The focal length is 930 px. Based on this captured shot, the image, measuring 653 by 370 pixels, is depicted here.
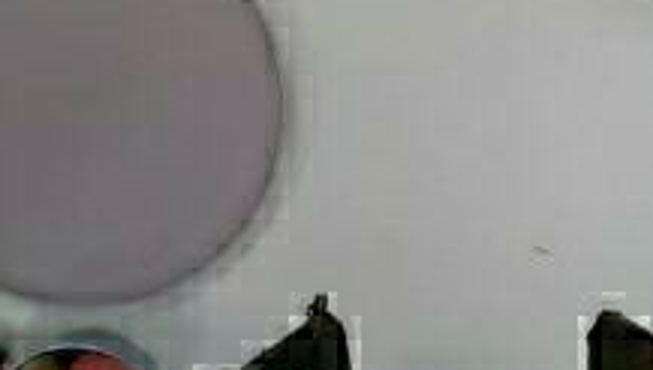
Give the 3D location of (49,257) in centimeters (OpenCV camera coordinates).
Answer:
(-14.7, 3.8, 48.7)

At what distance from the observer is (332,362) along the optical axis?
5.43 inches

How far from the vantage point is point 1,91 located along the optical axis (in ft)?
1.60

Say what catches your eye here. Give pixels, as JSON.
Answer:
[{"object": "white table", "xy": [573, 73]}, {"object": "lilac plate", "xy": [76, 97]}]

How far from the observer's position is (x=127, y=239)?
1.616ft

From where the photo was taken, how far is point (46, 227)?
1.603 feet

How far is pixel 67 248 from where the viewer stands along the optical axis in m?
0.49

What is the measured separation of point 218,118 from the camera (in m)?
0.50

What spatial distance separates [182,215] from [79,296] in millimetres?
69

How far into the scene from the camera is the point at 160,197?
0.49 metres

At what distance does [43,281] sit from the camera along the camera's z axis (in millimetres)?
486

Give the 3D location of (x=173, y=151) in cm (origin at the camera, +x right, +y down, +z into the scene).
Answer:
(-8.3, -1.8, 49.6)
